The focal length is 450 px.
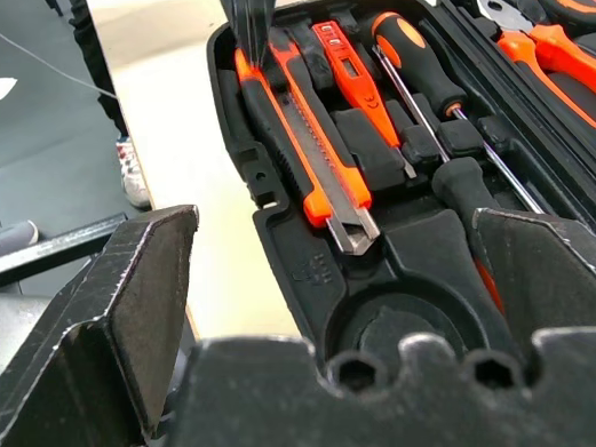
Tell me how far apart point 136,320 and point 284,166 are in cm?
14.9

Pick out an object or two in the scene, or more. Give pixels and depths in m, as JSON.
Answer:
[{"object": "orange-and-black-handled screwdriver", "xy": [432, 72], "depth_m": 0.243}, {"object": "orange-black utility knife", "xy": [310, 153], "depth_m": 0.212}]

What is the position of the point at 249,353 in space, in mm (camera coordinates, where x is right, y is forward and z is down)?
(-5, 53, 15)

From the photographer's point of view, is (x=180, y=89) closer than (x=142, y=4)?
Yes

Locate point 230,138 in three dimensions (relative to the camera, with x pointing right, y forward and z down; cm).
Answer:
(-3.2, 21.4, -4.0)

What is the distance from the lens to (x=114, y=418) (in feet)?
0.212

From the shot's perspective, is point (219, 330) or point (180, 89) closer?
point (219, 330)

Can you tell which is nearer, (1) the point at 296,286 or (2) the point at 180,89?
(1) the point at 296,286

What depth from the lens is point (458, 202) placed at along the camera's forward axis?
0.199 metres

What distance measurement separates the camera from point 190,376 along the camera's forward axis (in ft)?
0.167

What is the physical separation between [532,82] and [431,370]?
0.229m

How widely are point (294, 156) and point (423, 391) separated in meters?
0.170

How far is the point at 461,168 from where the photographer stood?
0.675 ft

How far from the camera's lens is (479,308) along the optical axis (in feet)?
0.562

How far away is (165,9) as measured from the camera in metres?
0.317

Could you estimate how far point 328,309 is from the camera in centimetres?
17.3

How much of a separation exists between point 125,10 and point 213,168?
0.167 meters

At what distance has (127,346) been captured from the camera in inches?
2.49
